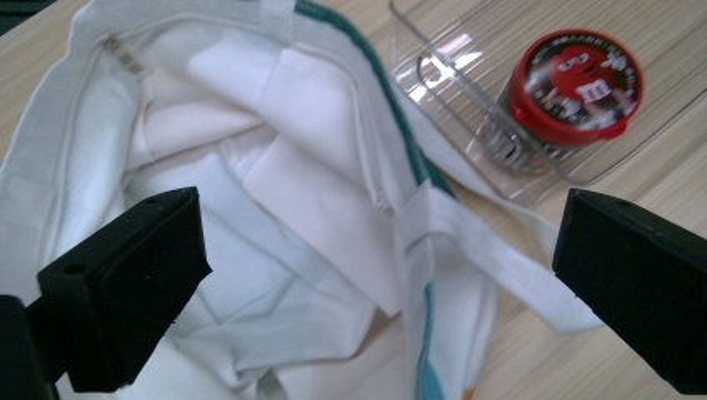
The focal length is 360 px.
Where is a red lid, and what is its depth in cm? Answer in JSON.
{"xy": [577, 84], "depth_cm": 19.0}
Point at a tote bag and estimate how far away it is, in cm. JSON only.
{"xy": [275, 209], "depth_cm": 26.5}
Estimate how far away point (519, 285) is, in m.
0.17
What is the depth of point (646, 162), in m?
0.26
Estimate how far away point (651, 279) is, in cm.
6.8
